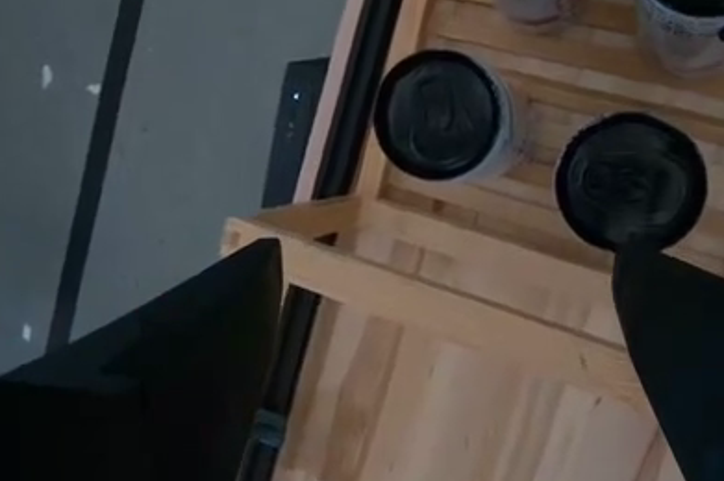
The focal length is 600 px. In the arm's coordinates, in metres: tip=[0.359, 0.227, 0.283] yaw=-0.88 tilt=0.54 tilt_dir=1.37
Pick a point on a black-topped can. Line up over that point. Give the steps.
Black-topped can: pixel (630, 176)
Spot straight below the gripper: (589, 225)
Error right in the picture ≈ 0.028 m
Error up in the picture ≈ 0.024 m
Picture right, in the arm's axes = (cos(yaw), sin(yaw)) = (cos(-0.88), sin(-0.88)) = (0.637, -0.771)
Picture up, in the arm's axes = (-sin(yaw), cos(yaw)) = (0.771, 0.637)
Move = error right · picture right + error up · picture up = 0.028 · (0.637, -0.771) + 0.024 · (0.771, 0.637) = (0.036, -0.006) m
Target = tip + move = (0.359, 0.227) + (0.036, -0.006) = (0.395, 0.221) m
Length of the move = √(0.036² + (-0.006)²) = 0.036 m
Lined up before the move (within 0.02 m)? 0.036 ≥ 0.02, so no
